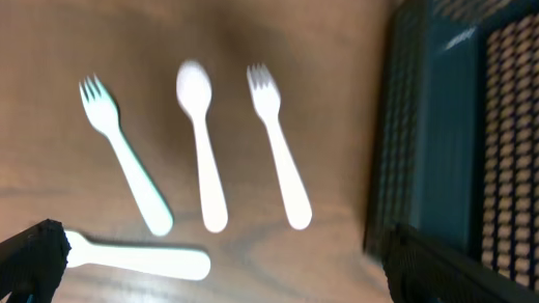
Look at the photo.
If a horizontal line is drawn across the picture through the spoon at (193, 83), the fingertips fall below it.
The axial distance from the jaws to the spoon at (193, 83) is 23.6 cm.
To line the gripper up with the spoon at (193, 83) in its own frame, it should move 2.6 cm left and 3.9 cm down.
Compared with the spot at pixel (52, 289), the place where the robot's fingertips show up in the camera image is higher.
